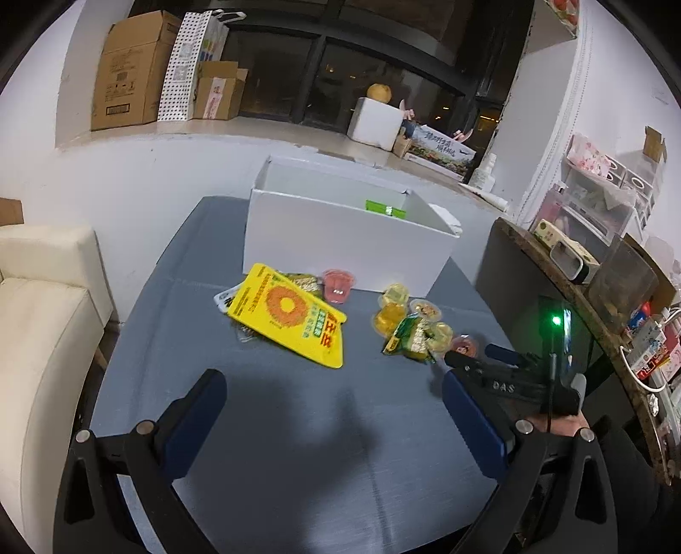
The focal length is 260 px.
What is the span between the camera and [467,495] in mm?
179

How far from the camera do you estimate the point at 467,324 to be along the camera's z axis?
396 mm

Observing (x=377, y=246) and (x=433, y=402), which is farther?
(x=377, y=246)

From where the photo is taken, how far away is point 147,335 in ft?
0.72

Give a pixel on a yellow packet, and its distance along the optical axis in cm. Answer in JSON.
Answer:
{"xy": [290, 315], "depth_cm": 26.5}

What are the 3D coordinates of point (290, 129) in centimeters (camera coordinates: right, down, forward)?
(-14.5, -53.8, 72.0)

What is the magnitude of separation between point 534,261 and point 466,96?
2.925 feet

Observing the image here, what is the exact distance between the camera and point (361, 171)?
57.5 cm

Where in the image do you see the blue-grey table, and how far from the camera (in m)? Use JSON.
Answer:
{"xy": [277, 426], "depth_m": 0.201}

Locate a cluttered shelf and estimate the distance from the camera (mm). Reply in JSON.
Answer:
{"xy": [553, 277], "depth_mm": 515}

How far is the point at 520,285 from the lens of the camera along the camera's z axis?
38.98 inches

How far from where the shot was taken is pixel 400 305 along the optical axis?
1.086 feet

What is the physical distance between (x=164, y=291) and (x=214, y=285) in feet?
0.21

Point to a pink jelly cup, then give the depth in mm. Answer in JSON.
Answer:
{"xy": [339, 286], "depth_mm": 342}

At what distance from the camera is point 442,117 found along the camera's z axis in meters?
0.97

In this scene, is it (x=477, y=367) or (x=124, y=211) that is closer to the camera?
(x=477, y=367)

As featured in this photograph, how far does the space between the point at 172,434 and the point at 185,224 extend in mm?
424

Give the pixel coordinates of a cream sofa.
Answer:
[34,320]

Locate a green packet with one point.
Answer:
[385, 209]

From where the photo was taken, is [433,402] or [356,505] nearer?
[356,505]

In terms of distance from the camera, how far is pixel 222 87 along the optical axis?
581 mm

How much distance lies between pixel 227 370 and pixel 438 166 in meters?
1.01

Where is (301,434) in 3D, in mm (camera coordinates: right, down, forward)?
(-29, 120, 203)
